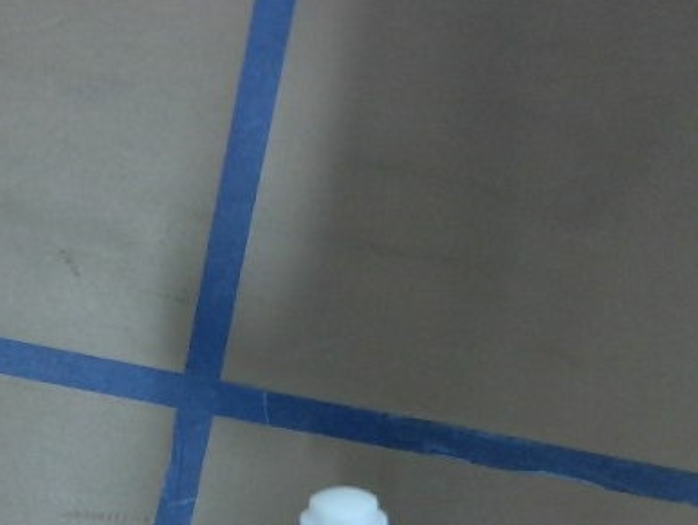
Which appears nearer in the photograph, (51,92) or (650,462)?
(51,92)

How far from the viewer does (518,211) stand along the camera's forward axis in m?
0.230

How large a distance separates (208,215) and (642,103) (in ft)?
0.388

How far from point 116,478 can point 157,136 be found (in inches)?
3.75

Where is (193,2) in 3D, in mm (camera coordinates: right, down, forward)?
(-39, -65, 211)

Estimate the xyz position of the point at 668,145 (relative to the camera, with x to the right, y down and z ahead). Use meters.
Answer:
(0.085, -0.031, 0.233)

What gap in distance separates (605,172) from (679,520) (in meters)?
0.106

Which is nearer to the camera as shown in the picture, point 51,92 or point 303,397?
point 51,92

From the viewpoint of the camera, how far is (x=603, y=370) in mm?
241

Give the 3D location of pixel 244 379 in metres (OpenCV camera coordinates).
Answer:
(-0.029, 0.032, 0.228)

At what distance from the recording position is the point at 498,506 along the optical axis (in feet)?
0.798

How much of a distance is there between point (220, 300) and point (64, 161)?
0.054 m

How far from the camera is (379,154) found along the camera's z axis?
0.732 feet

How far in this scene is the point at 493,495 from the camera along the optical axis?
0.796ft

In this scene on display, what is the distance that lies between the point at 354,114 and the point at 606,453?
0.397 ft

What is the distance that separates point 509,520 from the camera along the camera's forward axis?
24.5 centimetres

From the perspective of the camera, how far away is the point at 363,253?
0.744 ft

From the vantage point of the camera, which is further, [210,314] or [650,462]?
[650,462]

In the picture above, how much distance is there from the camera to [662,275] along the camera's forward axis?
239 mm

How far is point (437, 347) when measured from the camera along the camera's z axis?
23.3cm

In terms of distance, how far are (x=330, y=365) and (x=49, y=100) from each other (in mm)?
102
